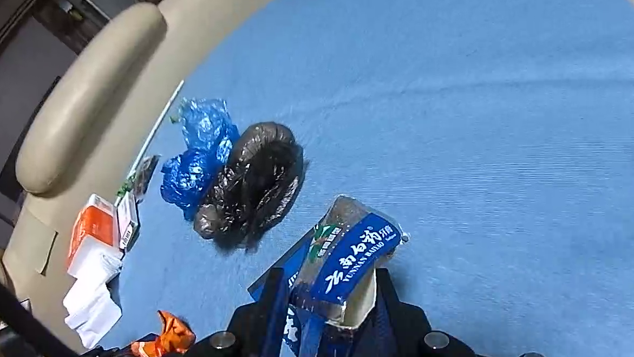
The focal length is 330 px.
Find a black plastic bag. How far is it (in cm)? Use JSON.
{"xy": [251, 194], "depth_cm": 25.9}
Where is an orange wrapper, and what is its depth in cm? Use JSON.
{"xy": [176, 338], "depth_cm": 24.4}
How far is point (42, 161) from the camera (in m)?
0.51
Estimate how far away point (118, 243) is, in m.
0.44
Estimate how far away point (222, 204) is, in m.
0.27
